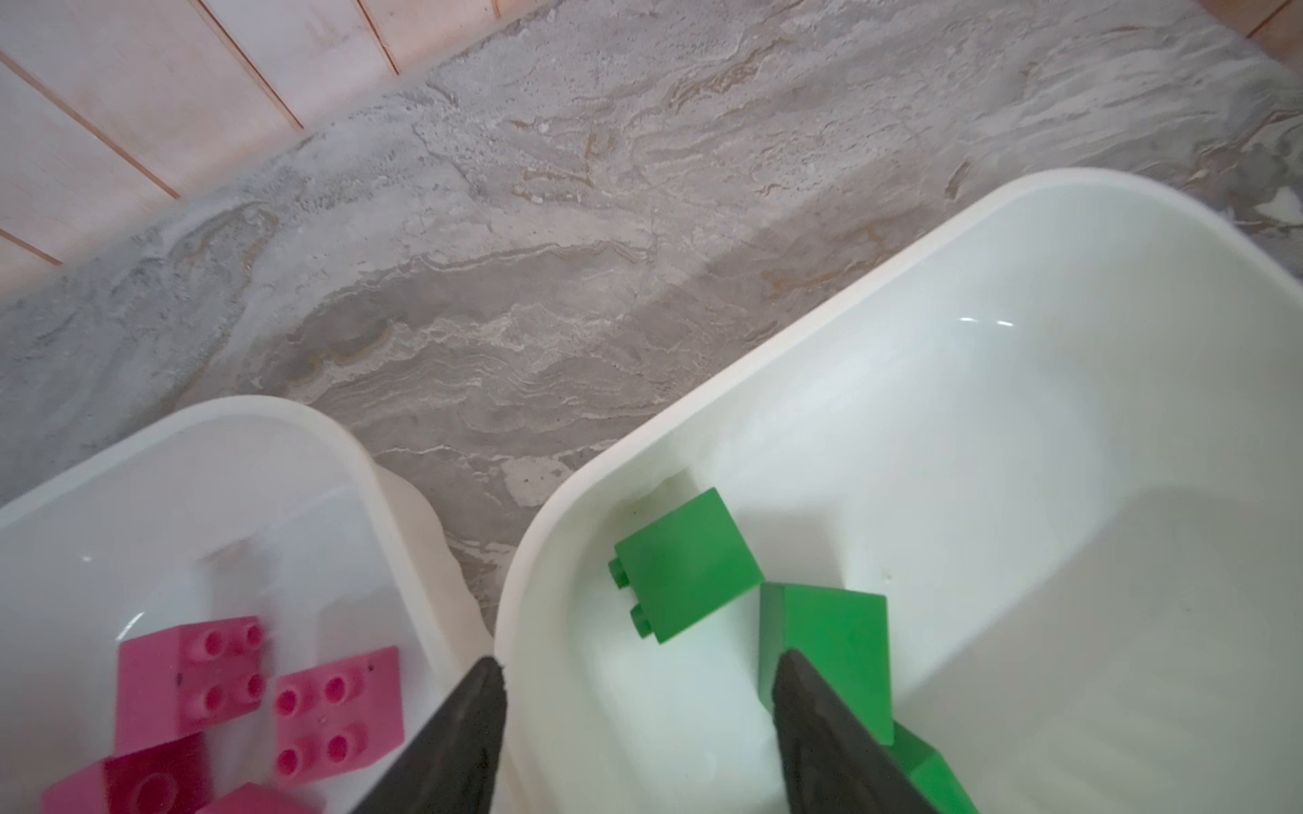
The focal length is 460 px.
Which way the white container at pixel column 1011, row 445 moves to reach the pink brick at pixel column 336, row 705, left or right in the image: left.
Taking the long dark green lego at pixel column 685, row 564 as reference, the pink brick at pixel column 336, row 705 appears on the left side in the photo.
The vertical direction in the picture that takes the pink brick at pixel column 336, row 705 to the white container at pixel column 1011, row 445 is up.
